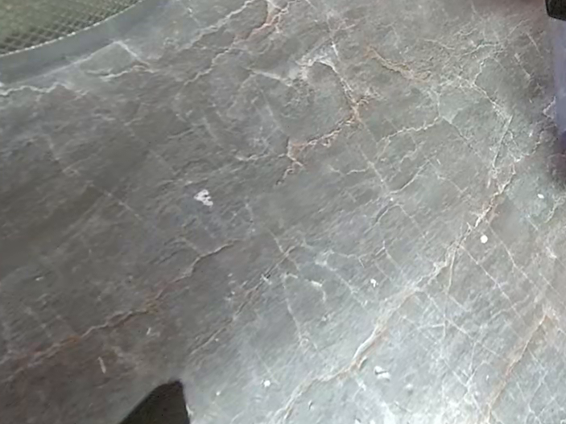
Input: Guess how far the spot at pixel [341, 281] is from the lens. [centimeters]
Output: The depth is 20.3cm.
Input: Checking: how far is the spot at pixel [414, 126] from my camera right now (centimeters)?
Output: The spot at pixel [414, 126] sits about 21.9cm away.
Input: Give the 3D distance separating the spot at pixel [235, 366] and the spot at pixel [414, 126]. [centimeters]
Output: Around 10.5cm.
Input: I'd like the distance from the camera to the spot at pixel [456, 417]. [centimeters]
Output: 20.8cm.
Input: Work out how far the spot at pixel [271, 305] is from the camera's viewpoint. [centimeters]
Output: Somewhere near 19.6cm.
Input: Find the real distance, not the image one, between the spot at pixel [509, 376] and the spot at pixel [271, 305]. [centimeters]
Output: It's about 10.0cm.
